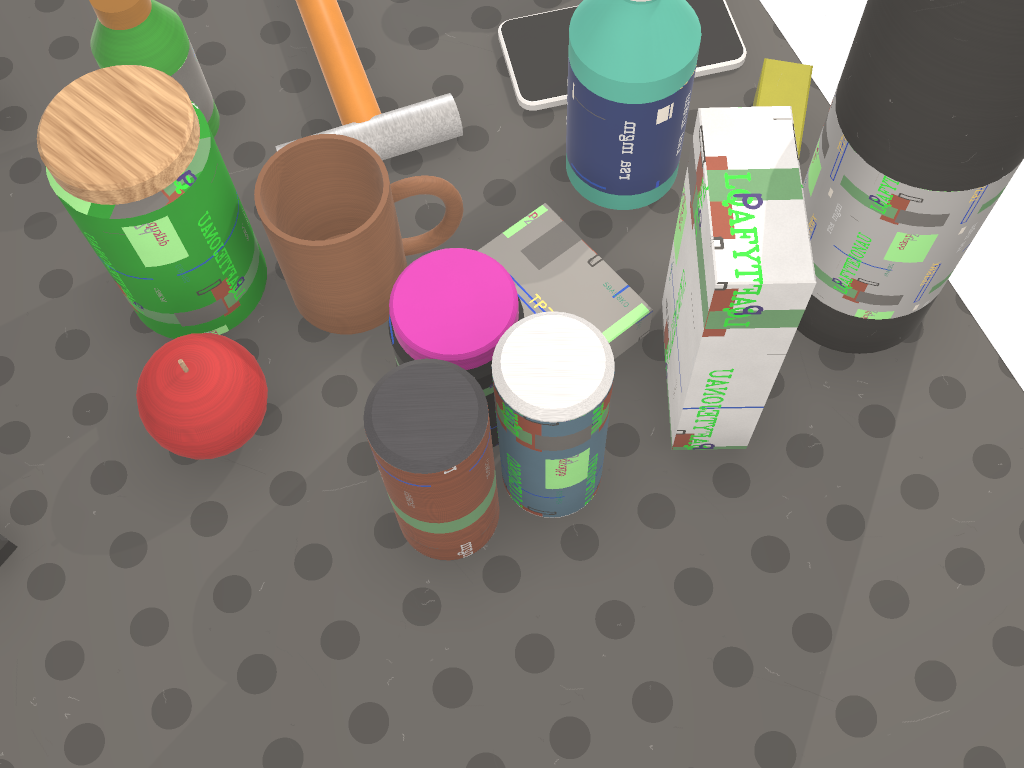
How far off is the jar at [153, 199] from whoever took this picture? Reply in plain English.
Maybe 52.8 centimetres.
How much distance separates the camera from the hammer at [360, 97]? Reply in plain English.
Somewhere near 68.6 centimetres.
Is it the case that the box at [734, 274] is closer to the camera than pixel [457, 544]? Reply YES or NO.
YES
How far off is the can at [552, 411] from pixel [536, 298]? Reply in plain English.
Roughly 15.5 centimetres.
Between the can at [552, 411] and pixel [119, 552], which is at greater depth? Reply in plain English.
Pixel [119, 552] is farther.
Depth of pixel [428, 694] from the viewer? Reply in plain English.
Close to 55.7 centimetres.
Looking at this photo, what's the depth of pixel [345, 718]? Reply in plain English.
That's 55.3 centimetres.
